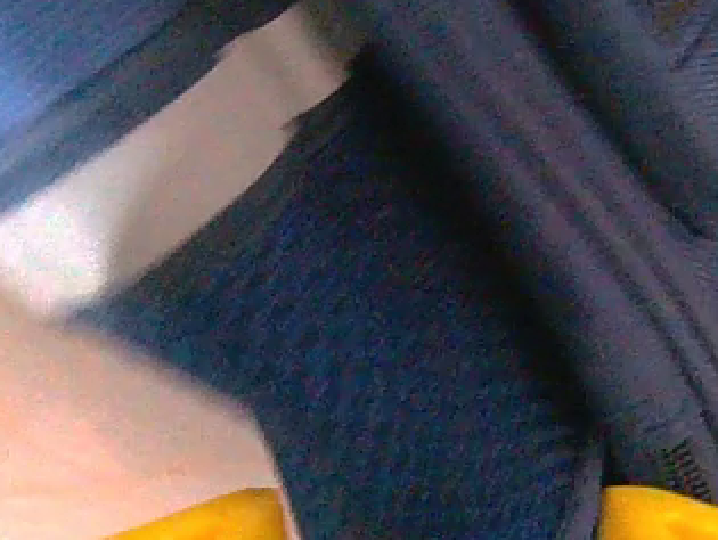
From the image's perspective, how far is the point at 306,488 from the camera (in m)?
0.09

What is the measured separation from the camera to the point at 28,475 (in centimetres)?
13.6

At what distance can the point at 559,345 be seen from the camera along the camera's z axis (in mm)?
99

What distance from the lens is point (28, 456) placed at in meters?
0.14

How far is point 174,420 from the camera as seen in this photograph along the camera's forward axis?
0.15m

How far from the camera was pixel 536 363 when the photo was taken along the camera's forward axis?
98 mm
